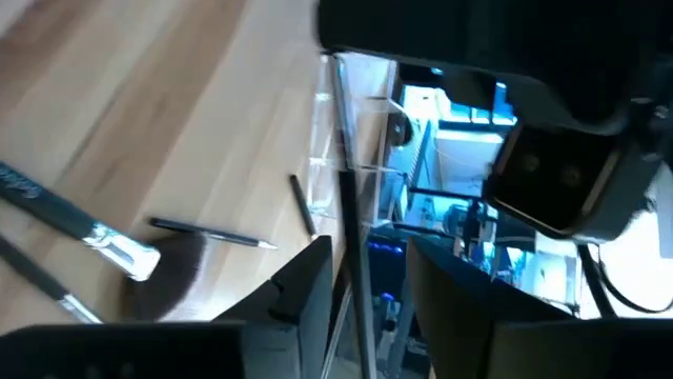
### How far must the jaws travel forward to reach the level of the fluffy brush @ (162, 266)?
Still 7.4 cm.

### Measure how far the fluffy brush @ (162, 266) sits above or below the gripper's centerline in the wrist view.
5.6 cm down relative to the gripper axis.

### What's the lateral misalignment of the fluffy brush @ (162, 266) relative to the jaws?
Estimate: 11.6 cm left.

